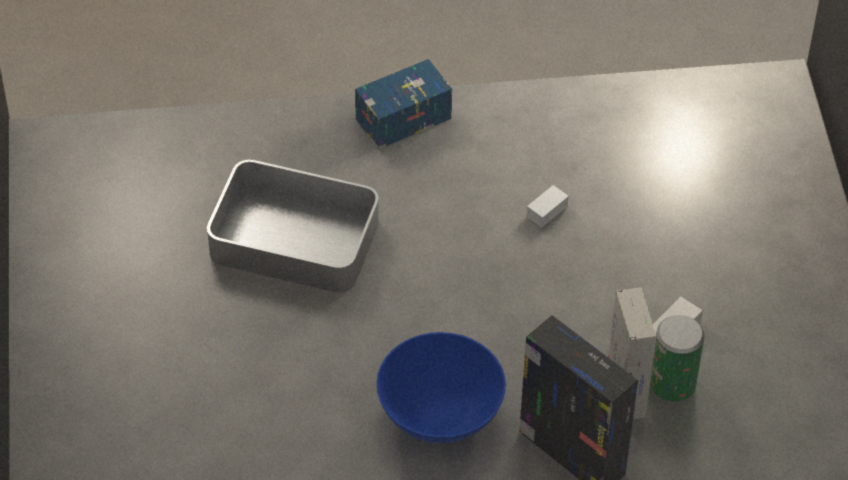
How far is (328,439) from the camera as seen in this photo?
3.28 meters

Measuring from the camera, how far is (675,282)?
346.2cm

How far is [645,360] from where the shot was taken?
320.1 centimetres

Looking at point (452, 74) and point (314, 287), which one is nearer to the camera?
point (314, 287)

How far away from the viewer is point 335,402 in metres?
3.32

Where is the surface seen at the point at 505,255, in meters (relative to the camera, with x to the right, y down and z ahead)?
(0.120, 0.023, 3.491)

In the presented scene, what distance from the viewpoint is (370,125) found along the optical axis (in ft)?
11.84

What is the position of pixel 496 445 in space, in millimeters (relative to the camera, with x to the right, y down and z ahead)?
(100, 284, 3276)

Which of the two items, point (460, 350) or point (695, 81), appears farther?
point (695, 81)

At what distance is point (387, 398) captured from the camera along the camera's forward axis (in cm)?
328.3

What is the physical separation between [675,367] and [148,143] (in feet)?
2.98

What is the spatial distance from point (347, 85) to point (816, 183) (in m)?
1.25

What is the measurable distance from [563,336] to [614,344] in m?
0.17

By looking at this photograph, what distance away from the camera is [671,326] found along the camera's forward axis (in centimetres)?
325.6

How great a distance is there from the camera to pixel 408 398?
10.880 ft

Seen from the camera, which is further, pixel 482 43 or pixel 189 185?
pixel 482 43

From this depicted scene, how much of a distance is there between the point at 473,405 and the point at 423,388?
0.08 metres
